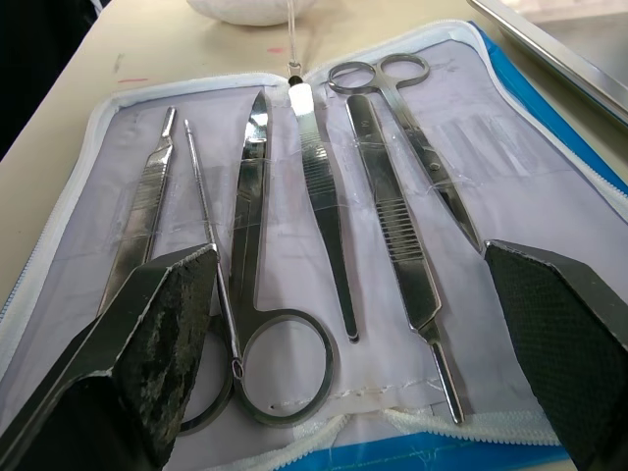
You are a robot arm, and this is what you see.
### Depth to the surface at (x=184, y=311), please.
Approx. 78 millimetres.

### Depth to the surface at (x=325, y=350), please.
Approx. 95 millimetres.

### Depth to the surface at (x=563, y=68), please.
Approx. 159 millimetres.

### Depth to the surface at (x=295, y=206), please.
Approx. 127 millimetres.

### Depth to the surface at (x=420, y=46), please.
Approx. 195 millimetres.

### Depth to the surface at (x=266, y=302), please.
Approx. 105 millimetres.

### Please report the distance between the lens and the surface at (x=436, y=366).
Approx. 90 millimetres.

